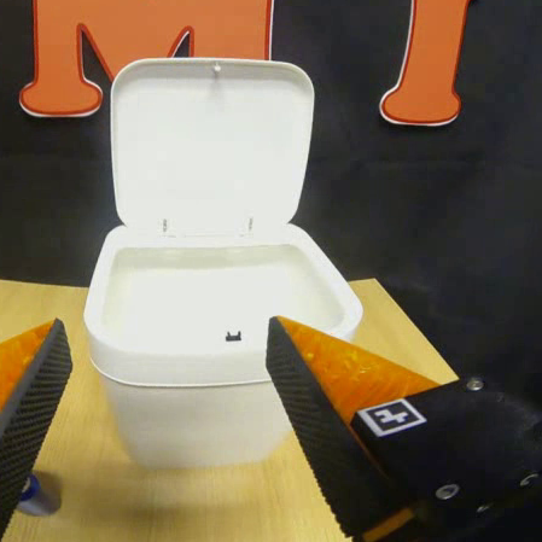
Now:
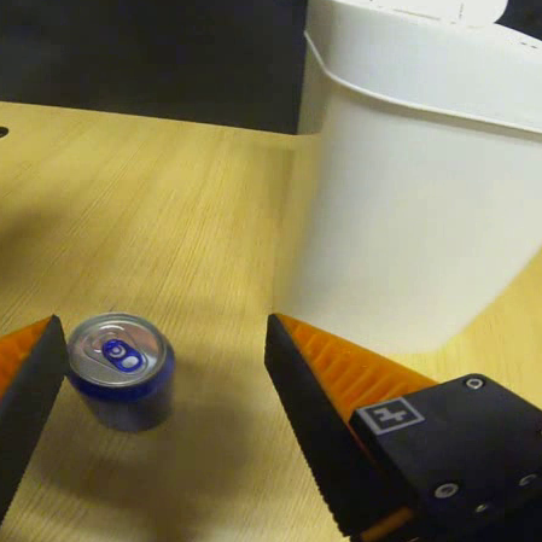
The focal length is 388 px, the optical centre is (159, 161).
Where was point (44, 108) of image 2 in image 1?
out of view
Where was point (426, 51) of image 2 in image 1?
[133, 361]
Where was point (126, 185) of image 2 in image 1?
hidden
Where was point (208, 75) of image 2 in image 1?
[62, 251]
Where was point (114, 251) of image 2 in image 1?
hidden
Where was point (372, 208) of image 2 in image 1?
[137, 424]
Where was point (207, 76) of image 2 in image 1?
[61, 252]
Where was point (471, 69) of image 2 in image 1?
[173, 367]
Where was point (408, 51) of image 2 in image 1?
[120, 361]
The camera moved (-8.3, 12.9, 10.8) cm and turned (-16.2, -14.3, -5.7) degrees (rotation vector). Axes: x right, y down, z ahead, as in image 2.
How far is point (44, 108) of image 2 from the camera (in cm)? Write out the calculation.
Same point in image 1: out of view, so can't triangulate
Estimated depth ≈ 74.2 cm
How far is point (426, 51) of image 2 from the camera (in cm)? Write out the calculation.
Same point in image 1: (133, 361)
Lens distortion: too large to triangulate
Estimated depth ≈ 13.0 cm
